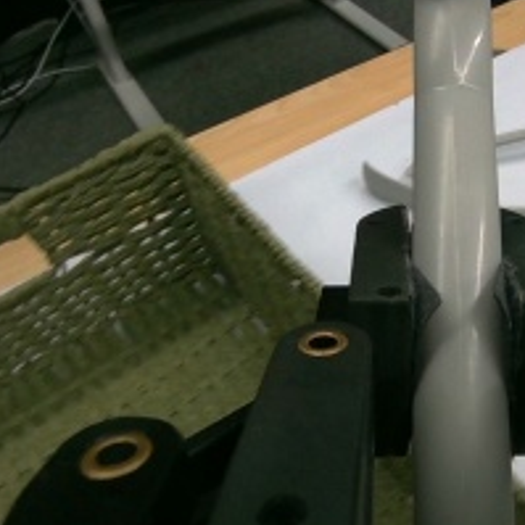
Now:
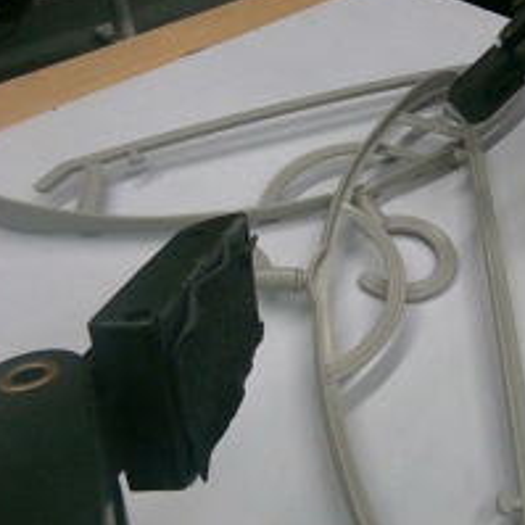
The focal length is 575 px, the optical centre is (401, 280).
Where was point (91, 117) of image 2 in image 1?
hidden
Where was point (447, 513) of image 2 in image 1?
out of view
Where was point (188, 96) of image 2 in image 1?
[498, 99]
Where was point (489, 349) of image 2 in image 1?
out of view
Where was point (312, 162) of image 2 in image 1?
out of view
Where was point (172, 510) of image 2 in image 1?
out of view
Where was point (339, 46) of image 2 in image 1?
out of view
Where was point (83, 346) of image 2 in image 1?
hidden
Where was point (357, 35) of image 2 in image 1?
out of view
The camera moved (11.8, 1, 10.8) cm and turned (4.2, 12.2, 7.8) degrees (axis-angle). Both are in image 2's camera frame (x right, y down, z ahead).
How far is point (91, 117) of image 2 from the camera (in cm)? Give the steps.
Match in image 1: hidden, so can't triangulate
Estimated depth ≈ 41.4 cm
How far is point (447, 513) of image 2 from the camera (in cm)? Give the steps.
Match in image 1: out of view, so can't triangulate
Estimated depth ≈ 24.1 cm
